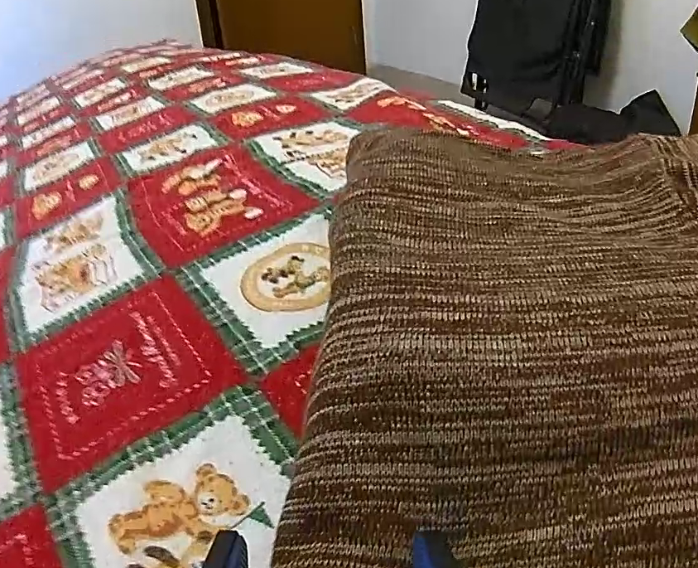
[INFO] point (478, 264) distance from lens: 15 centimetres.
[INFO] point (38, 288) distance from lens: 27 centimetres.
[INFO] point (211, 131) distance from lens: 44 centimetres.
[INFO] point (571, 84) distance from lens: 159 centimetres.
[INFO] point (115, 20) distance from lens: 187 centimetres.
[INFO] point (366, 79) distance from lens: 53 centimetres.
